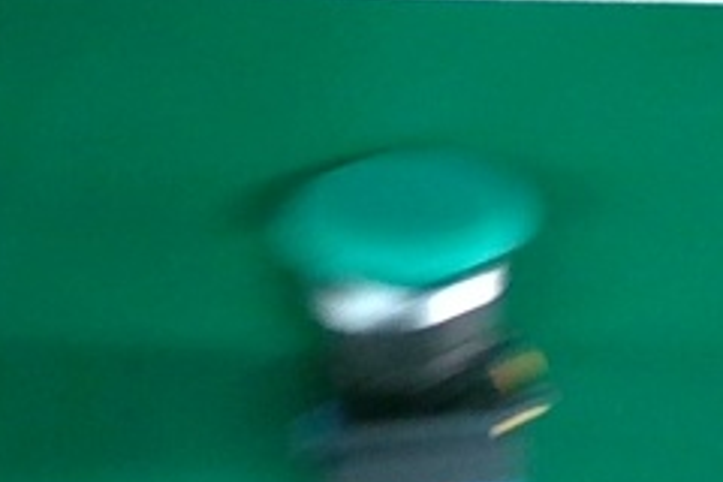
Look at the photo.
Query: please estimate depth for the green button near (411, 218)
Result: About 21.2 centimetres.
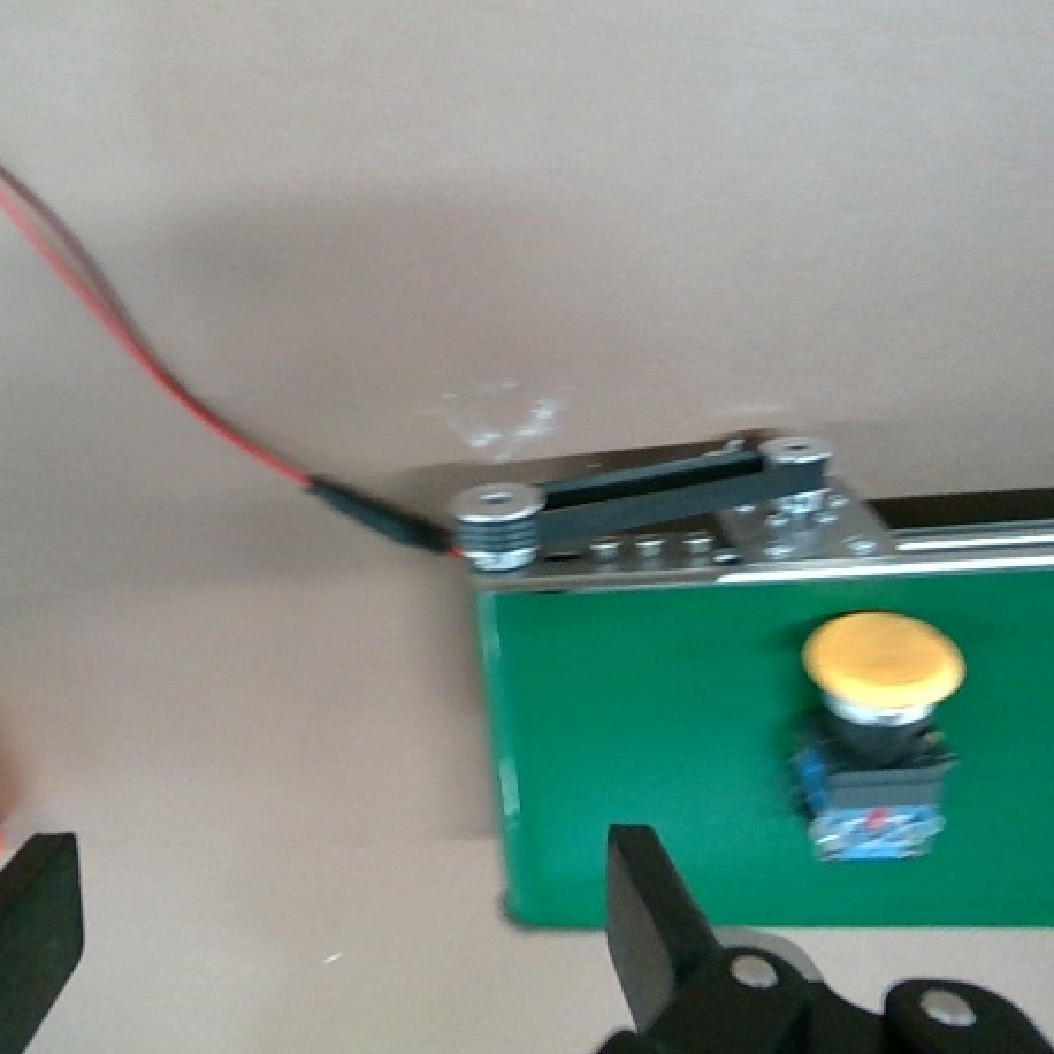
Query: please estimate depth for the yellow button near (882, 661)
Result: About 26.4 centimetres.
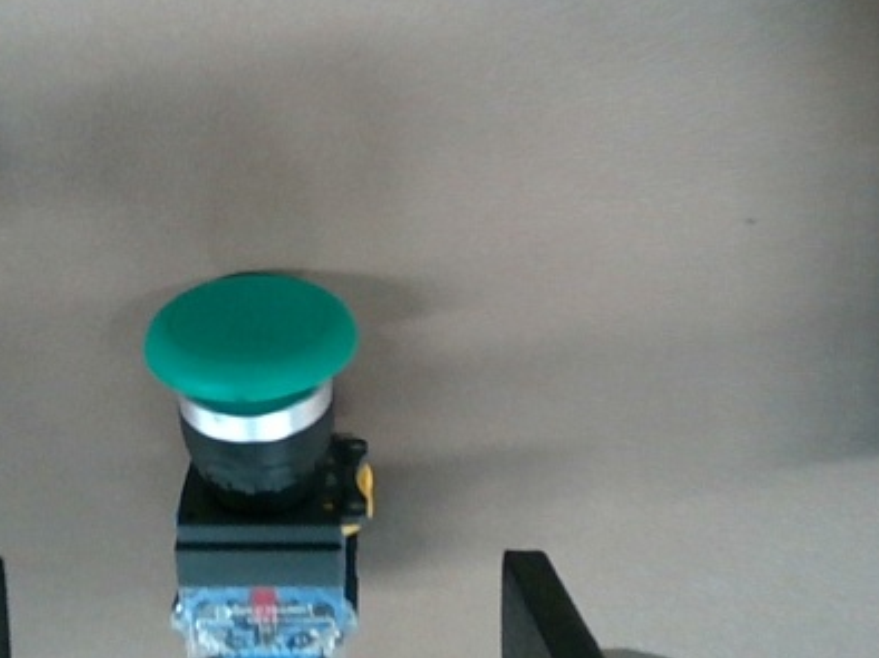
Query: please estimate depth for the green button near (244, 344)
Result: About 15.4 centimetres.
